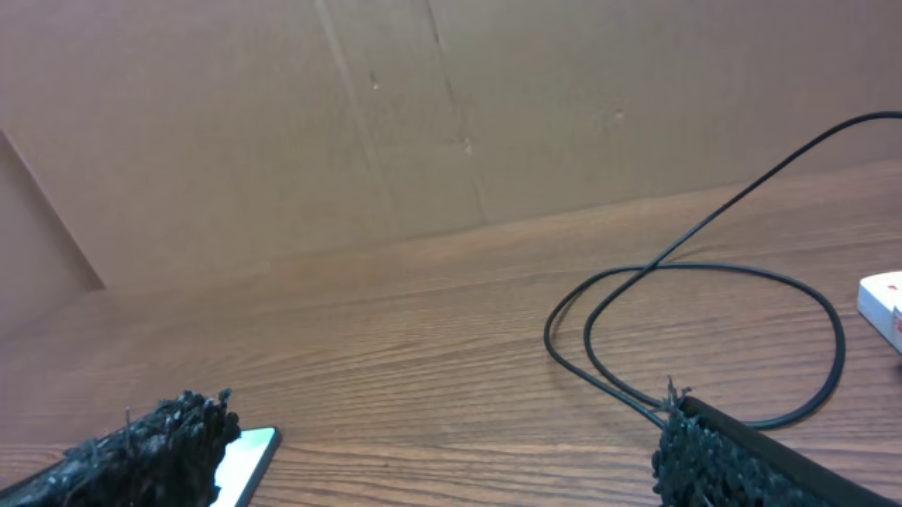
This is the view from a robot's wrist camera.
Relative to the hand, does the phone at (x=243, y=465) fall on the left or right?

left

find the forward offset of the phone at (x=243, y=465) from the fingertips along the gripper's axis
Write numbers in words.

eighteen centimetres

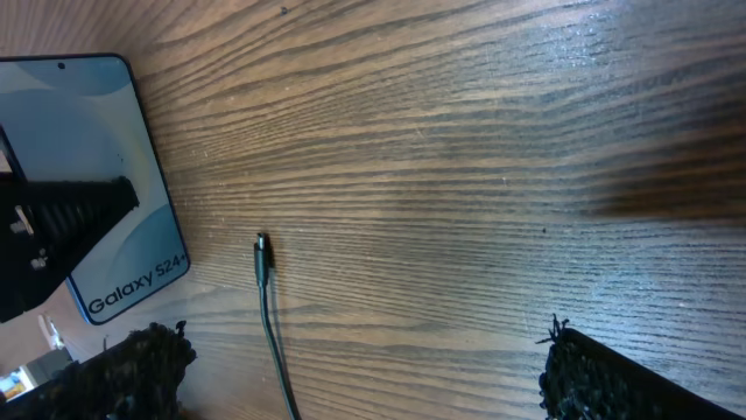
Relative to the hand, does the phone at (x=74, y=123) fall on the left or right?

left

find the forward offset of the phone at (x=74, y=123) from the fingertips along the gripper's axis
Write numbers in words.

fourteen centimetres

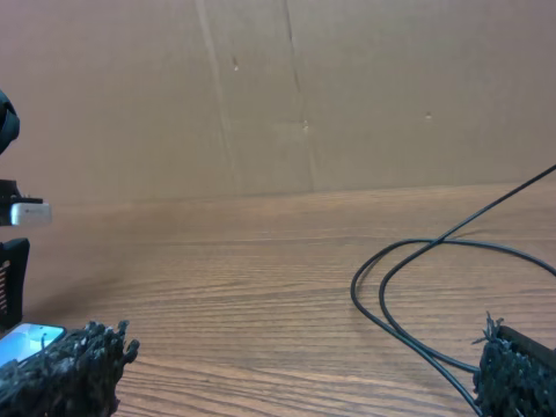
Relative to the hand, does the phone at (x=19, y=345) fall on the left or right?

left

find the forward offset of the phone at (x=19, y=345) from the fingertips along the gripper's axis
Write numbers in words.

twenty-three centimetres

